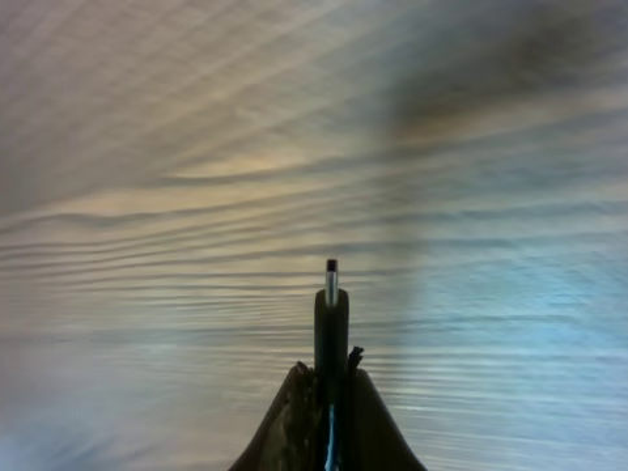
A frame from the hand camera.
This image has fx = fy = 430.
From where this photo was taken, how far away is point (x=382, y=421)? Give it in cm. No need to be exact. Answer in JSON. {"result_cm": 7}
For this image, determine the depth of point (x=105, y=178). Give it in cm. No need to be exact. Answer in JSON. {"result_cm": 19}
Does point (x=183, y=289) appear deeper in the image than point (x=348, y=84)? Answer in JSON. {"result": true}
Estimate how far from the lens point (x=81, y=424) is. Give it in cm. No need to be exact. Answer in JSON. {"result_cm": 32}
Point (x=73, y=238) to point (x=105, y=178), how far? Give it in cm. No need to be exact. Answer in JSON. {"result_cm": 5}
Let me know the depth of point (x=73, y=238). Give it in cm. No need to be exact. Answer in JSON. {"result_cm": 22}
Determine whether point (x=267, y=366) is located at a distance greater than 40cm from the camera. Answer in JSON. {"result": false}
